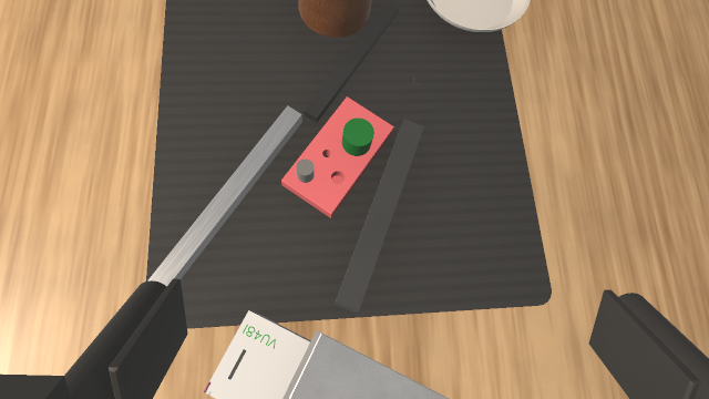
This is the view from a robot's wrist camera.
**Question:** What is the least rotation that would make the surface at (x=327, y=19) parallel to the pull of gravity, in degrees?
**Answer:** 0 deg

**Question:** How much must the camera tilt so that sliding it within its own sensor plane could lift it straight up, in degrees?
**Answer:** 72 deg

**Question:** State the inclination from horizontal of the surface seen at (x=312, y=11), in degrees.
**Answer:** 90 deg

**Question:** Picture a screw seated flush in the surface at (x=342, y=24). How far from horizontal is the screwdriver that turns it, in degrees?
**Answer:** 0 deg

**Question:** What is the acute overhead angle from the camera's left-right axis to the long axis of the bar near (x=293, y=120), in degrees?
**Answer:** 57 deg

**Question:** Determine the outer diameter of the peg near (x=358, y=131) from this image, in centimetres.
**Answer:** 2.1 cm

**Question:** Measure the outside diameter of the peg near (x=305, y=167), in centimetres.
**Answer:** 1.2 cm

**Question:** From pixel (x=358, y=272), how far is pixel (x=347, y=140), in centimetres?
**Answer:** 8.9 cm

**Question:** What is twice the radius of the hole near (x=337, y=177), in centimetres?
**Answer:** 1.0 cm

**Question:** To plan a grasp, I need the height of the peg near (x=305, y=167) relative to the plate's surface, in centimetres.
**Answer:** 1.5 cm

